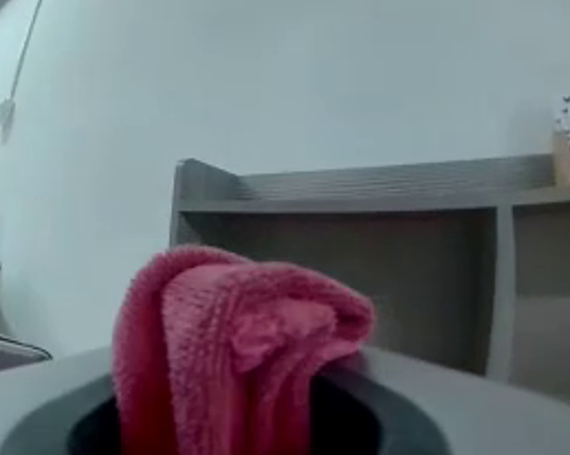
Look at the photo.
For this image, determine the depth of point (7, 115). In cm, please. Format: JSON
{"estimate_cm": 88.2}

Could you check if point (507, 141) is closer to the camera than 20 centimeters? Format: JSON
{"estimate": false}

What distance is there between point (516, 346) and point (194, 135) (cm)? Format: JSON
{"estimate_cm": 53.0}

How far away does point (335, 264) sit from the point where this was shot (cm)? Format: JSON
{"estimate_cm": 41.9}

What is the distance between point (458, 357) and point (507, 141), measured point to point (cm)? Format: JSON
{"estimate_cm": 24.4}

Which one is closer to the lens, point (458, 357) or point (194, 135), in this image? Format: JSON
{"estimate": "point (458, 357)"}

